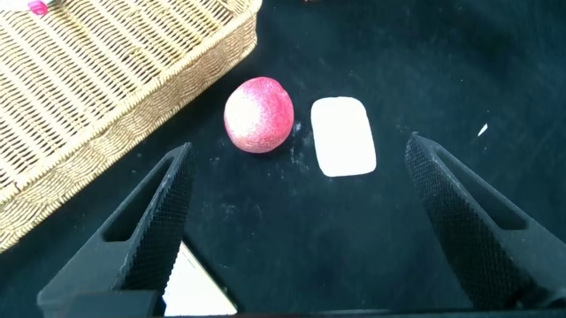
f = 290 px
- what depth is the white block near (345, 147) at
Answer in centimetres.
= 30.4
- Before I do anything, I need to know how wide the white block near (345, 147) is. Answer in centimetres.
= 6.5
